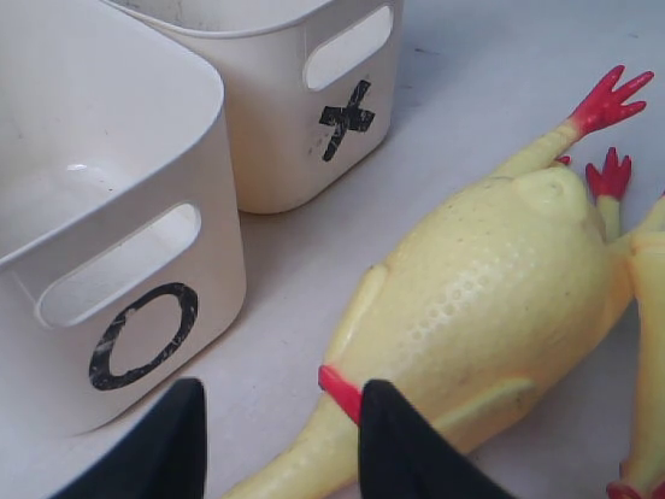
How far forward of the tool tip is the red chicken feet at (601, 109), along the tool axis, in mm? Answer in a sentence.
Moving straight along its axis, the tool tip reaches the level of the red chicken feet at (601, 109) after 205mm.
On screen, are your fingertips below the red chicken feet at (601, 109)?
Yes.
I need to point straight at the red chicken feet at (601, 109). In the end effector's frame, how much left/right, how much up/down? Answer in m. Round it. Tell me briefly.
The gripper should go 0.16m right and 0.04m up.
